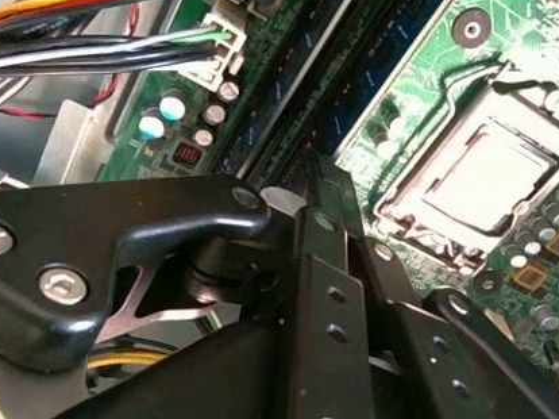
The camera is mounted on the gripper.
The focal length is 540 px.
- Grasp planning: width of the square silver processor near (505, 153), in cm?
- 6.4 cm
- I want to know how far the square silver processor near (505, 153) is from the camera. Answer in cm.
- 18.1 cm
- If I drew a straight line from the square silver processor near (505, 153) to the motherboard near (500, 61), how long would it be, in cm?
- 3.1 cm
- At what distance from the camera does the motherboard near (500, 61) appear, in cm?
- 16.8 cm
